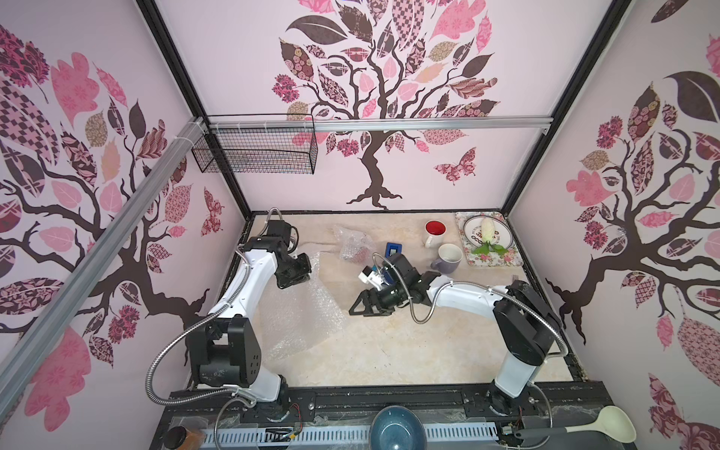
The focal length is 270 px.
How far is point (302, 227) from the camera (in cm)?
118.8
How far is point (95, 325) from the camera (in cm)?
56.7
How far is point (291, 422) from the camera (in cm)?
72.6
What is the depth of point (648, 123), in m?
0.648
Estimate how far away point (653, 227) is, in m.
0.638
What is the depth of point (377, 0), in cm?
70.3
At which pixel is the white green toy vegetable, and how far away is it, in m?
(488, 226), 1.127 m
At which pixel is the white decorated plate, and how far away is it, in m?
(503, 235), 1.129 m
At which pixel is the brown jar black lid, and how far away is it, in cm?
(182, 438), 62.7 cm
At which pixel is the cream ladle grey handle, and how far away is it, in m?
(613, 423), 0.710 m
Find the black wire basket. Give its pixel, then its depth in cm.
(288, 144), 96.6 cm
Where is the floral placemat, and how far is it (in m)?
(512, 257), 1.071 m
